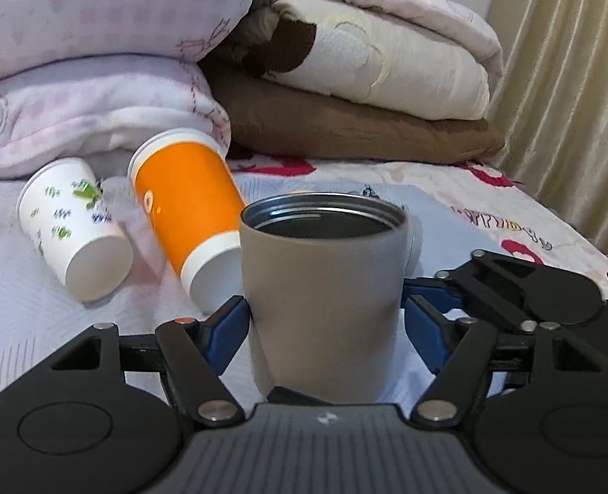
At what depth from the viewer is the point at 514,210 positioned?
64.2cm

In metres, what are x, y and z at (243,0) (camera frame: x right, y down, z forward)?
(-0.067, -0.255, 0.325)

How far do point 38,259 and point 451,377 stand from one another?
0.277m

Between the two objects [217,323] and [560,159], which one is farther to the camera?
[560,159]

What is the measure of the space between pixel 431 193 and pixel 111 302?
0.524 m

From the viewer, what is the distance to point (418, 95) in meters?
0.589

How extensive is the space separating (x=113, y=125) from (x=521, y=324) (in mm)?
349

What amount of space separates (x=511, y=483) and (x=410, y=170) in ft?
2.059

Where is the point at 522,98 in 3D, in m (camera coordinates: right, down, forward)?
(0.741, -0.492, 1.039)

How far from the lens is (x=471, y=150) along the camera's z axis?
28.67 inches

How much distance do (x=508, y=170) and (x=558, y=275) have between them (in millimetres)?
1176

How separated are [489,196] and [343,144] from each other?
322mm

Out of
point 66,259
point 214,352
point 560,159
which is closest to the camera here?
point 214,352

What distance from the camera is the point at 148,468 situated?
0.155 feet

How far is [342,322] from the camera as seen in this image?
0.441 feet

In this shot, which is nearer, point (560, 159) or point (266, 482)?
point (266, 482)

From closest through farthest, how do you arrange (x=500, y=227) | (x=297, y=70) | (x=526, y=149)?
(x=297, y=70)
(x=500, y=227)
(x=526, y=149)

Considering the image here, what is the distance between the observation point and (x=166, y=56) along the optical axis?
1.123 feet

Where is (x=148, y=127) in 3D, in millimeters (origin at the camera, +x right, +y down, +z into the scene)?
(-148, -109, 317)

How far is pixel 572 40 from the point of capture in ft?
2.621

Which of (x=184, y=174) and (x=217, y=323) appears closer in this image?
(x=217, y=323)

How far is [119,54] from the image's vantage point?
0.998 ft

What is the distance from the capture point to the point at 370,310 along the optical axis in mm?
137
